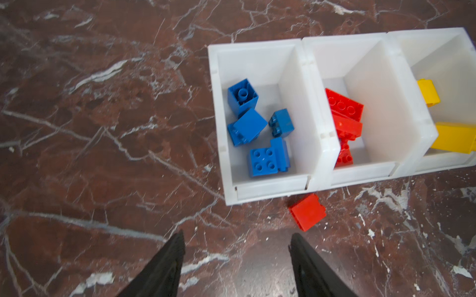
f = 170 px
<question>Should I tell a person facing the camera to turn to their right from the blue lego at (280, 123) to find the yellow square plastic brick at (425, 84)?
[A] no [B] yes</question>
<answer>A</answer>
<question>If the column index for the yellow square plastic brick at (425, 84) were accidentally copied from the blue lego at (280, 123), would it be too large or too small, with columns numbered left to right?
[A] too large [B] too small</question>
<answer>B</answer>
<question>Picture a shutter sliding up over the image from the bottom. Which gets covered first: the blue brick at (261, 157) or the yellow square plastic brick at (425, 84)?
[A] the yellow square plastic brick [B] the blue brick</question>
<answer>B</answer>
